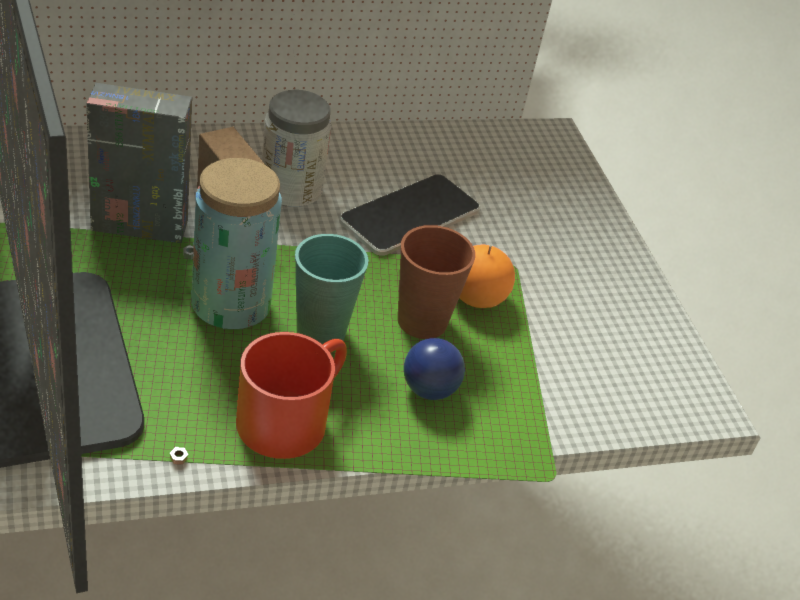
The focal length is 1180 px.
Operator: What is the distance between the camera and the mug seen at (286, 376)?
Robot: Approx. 106.6 cm
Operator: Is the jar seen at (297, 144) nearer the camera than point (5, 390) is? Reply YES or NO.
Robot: NO
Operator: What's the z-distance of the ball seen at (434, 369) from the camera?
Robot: Approx. 106.5 cm
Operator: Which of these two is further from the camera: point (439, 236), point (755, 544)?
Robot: Point (755, 544)
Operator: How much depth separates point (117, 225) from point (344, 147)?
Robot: Approx. 18.2 cm
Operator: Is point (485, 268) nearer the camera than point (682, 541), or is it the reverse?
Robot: Point (485, 268)
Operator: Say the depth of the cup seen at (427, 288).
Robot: Approx. 110.7 cm
